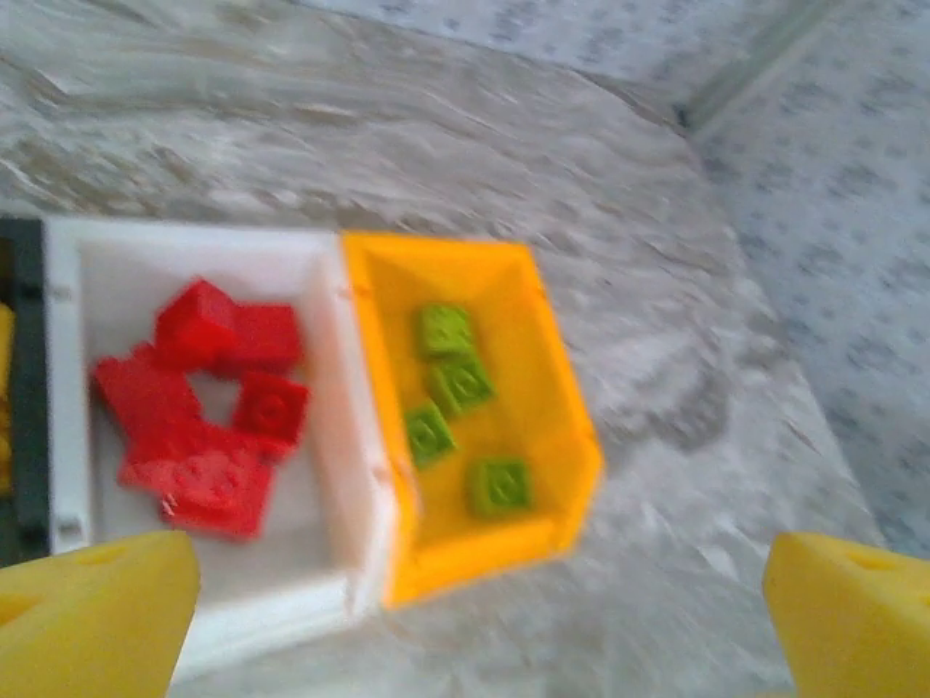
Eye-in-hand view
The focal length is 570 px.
Does the black bin at (22, 532) lie left or right of the jaws?
Answer: left
From the camera, how far is the black bin at (22, 532) in millimeters? A rough figure will do.
Answer: 181
